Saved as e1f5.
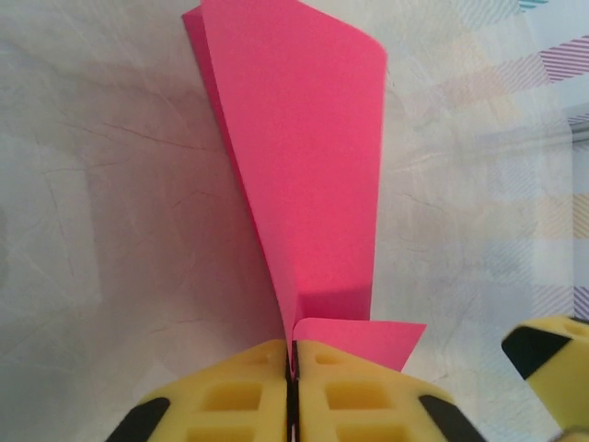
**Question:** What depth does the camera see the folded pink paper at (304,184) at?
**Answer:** 147 millimetres

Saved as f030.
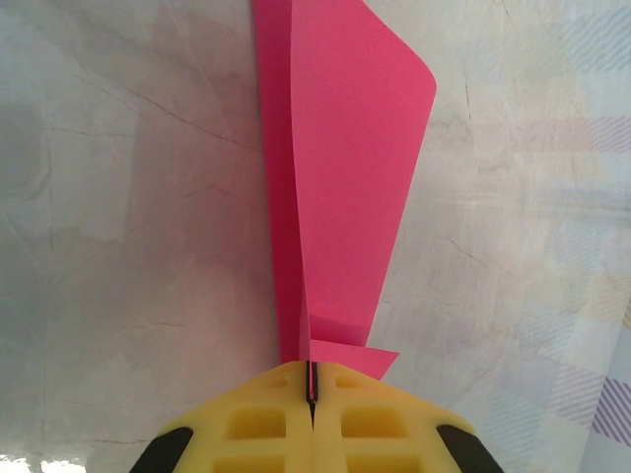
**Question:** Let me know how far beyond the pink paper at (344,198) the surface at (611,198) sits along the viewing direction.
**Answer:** 279 millimetres

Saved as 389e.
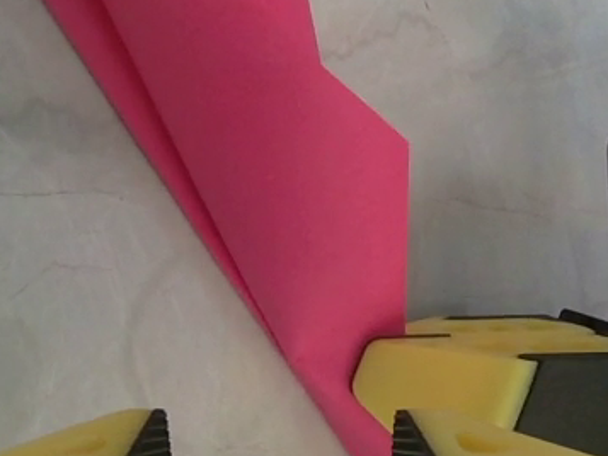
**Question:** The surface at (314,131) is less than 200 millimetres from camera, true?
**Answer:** Yes

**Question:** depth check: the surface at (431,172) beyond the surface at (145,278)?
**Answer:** Yes

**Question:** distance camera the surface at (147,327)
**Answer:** 145 millimetres

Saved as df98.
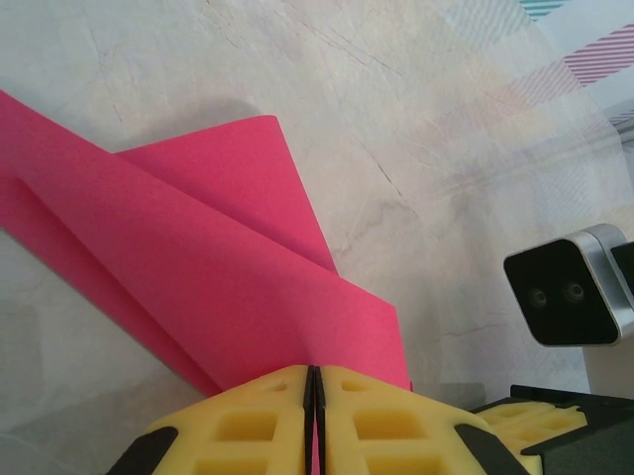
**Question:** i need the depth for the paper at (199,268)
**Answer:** 90 millimetres

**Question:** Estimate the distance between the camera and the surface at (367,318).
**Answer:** 115 millimetres

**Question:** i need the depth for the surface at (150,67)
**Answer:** 104 millimetres

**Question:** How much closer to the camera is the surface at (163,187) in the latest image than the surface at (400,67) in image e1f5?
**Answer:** 129 millimetres

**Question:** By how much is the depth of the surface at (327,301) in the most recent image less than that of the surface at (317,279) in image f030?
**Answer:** 36 millimetres

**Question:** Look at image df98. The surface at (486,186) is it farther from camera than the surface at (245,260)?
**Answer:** Yes

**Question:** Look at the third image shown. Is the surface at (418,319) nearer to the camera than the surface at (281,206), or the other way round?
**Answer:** The surface at (281,206)

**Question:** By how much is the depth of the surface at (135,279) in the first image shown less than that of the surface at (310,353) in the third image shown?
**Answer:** 63 millimetres

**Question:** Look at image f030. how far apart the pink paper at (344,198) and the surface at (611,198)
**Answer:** 427 millimetres

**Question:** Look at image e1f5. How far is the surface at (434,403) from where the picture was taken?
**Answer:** 60 millimetres

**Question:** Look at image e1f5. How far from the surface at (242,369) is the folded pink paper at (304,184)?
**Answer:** 88 millimetres

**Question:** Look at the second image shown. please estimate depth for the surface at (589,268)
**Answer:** 408 millimetres

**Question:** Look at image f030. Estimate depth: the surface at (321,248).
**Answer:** 143 millimetres

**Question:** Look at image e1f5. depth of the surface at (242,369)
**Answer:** 73 millimetres

